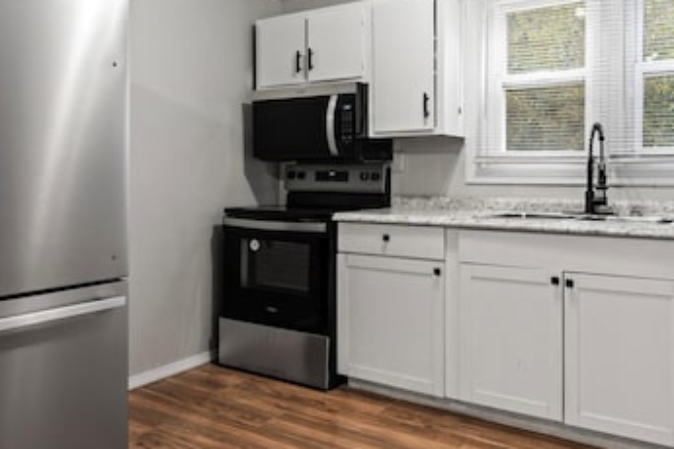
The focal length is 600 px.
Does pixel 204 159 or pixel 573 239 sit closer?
pixel 573 239

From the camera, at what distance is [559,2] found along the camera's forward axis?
3041mm

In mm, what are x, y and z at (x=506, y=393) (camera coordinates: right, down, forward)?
(751, 737, 2639)

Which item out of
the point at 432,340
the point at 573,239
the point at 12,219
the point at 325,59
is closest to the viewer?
the point at 12,219

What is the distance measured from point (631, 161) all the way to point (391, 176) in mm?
1368

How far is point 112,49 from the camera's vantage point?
211cm

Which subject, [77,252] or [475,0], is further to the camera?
[475,0]

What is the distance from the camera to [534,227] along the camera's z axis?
248 centimetres

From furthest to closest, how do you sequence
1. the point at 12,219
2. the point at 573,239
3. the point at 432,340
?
the point at 432,340
the point at 573,239
the point at 12,219

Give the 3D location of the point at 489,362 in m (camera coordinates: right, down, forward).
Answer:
(0.69, 0.61, 2.68)

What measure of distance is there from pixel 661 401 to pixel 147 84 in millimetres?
2794

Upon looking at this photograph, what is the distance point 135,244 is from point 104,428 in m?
1.18

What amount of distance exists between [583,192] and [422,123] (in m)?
0.90

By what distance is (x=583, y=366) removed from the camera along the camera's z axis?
2.42m

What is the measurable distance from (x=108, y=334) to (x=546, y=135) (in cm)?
232

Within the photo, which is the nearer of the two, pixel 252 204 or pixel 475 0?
pixel 475 0

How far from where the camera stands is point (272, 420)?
2802 millimetres

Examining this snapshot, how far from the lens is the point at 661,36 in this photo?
276cm

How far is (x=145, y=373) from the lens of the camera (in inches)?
129

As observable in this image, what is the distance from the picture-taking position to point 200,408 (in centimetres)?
295

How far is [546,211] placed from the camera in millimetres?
3080

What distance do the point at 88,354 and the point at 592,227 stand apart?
192 centimetres

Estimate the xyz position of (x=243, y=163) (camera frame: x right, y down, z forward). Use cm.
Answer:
(-59, -40, 385)
